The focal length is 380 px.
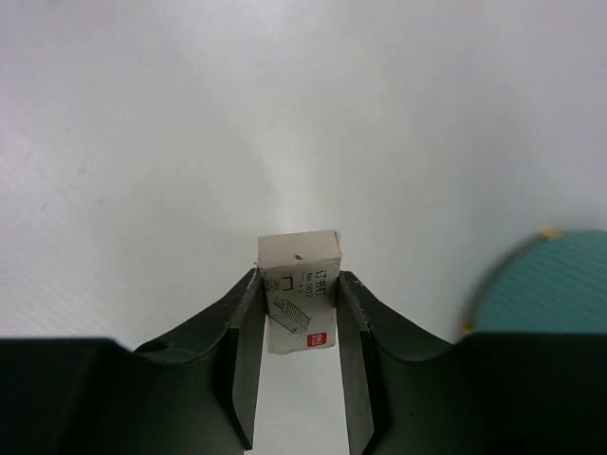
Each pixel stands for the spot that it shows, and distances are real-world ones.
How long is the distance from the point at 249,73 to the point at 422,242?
0.14 meters

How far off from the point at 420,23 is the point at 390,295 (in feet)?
0.53

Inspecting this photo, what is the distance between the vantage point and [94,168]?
18.3cm

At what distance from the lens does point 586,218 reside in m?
0.26

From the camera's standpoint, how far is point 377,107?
0.671 feet

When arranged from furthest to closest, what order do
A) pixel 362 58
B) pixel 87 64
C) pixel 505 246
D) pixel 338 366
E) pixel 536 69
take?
1. pixel 505 246
2. pixel 536 69
3. pixel 362 58
4. pixel 87 64
5. pixel 338 366

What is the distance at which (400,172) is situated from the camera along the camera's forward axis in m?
0.22

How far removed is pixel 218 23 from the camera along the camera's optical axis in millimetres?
175

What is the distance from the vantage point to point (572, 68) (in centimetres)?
22.4

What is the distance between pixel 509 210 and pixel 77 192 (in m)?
0.26

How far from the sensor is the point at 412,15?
0.19 metres

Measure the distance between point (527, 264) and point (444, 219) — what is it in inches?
2.29

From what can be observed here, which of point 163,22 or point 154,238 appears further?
point 154,238

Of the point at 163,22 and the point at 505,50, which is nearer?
the point at 163,22

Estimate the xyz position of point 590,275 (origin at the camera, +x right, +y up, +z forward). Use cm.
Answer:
(15.6, -2.7, 19.9)

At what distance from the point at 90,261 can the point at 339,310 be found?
15.6 centimetres

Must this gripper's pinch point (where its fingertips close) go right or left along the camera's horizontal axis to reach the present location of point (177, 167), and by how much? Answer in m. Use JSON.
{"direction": "left", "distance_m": 0.063}

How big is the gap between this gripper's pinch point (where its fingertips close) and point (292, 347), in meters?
0.03

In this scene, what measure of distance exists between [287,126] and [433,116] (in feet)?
0.28

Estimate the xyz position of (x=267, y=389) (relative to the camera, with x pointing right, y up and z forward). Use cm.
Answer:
(-0.7, -3.6, 8.2)

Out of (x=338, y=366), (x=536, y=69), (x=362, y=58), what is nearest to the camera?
(x=338, y=366)

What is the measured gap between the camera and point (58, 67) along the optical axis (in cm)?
16.6

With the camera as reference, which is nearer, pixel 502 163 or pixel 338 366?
pixel 338 366

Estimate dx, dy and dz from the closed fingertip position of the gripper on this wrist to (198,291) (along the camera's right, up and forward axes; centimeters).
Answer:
(-5.8, -1.7, 6.6)

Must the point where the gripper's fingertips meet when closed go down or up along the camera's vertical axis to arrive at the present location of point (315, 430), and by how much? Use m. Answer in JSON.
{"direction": "down", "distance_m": 0.127}

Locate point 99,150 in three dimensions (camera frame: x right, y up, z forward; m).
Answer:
(-0.098, 0.037, 0.181)

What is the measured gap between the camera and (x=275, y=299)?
109 millimetres
